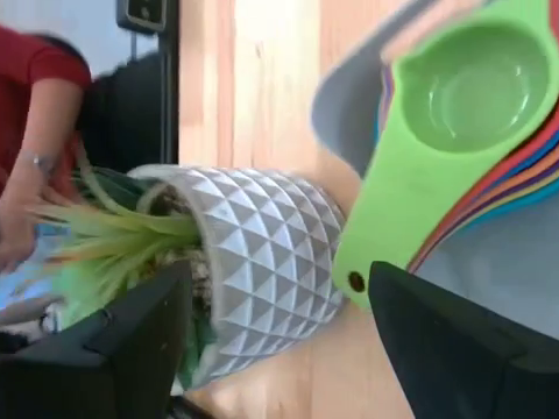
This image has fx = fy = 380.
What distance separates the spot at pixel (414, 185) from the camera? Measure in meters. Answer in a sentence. The spot at pixel (414, 185) sits 0.150 meters from the camera.
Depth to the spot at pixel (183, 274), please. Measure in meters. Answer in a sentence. In camera coordinates, the spot at pixel (183, 274) has a depth of 0.089 meters.
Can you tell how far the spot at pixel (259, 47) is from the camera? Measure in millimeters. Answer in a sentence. From the viewpoint of this photo, the spot at pixel (259, 47) is 313 millimeters away.
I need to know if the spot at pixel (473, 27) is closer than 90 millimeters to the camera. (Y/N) N
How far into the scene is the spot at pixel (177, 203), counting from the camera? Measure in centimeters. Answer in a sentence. The spot at pixel (177, 203) appears at a camera distance of 18.8 centimeters.
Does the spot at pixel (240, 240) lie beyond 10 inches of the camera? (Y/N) N
